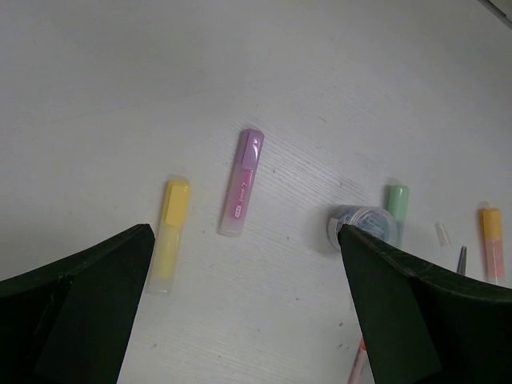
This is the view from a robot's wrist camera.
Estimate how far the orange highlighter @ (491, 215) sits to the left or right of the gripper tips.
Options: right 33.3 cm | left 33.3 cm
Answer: right 33.3 cm
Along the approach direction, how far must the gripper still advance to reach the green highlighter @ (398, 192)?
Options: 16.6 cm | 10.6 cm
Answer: 16.6 cm
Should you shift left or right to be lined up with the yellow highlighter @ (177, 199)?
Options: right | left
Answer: left
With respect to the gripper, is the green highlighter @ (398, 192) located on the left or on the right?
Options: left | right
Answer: right
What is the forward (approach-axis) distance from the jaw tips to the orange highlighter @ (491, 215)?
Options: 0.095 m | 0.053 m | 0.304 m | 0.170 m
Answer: 0.170 m
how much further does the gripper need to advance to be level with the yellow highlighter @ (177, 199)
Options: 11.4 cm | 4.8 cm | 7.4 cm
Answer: 11.4 cm
